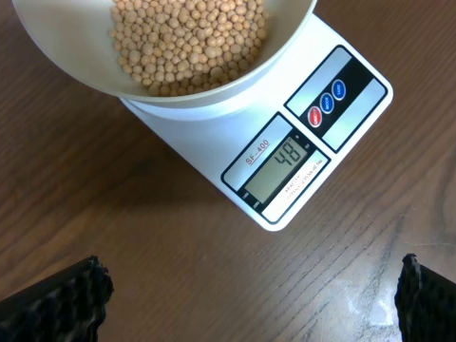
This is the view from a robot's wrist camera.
> How far is the red button at <313, 112> beyond where the jaws currently end, along the gripper axis in mm?
167
> How far is the white scale at <267, 151> beyond where the jaws currently end, along the gripper axis in mm?
148
> How far is the display at <290, 153> beyond where the jaws currently end, along the gripper axis in mm?
149
> how much left or right till im lined up with the red button at <313, 112>
Use mm. Count right as positive.
45
> am i left of the display at <290, 153>
(Y/N)
Y.
> sideways move needed to align with the white scale at <267, 151> in mm? Use signs: + is right.
8
> Teleop check: in the wrist view, should I jog up or down to line up with the red button at <313, 112>, and how far in mm? Positive means up.
7
